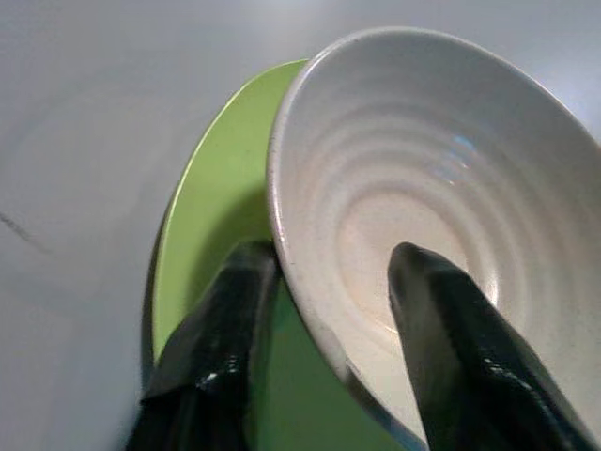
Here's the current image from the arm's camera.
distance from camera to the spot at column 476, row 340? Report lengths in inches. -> 2.5in.
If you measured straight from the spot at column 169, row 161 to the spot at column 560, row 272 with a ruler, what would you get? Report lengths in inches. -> 6.4in.
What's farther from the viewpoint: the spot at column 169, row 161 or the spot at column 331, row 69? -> The spot at column 169, row 161.
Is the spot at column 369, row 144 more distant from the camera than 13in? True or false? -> False.
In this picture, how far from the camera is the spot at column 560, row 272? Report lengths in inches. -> 6.2in.
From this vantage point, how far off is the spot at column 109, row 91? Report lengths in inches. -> 5.7in.
